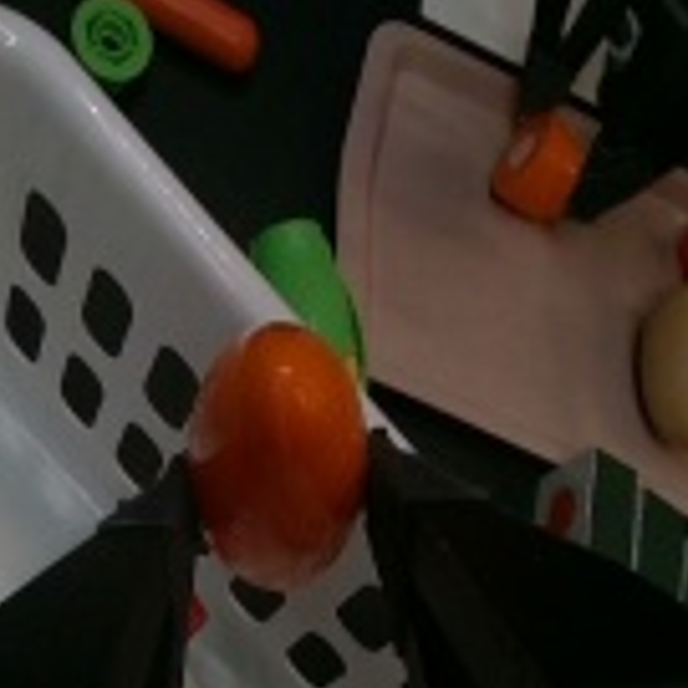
[request] Estimate depth: point x=389, y=236.
[reply] 0.360 m.
[request] Estimate depth: point x=603, y=236.
[reply] 0.415 m.
[request] Estimate depth: point x=53, y=226.
[reply] 0.231 m.
[request] Estimate depth: point x=53, y=206.
[reply] 0.225 m.
[request] Estimate depth: point x=119, y=456.
[reply] 0.264 m.
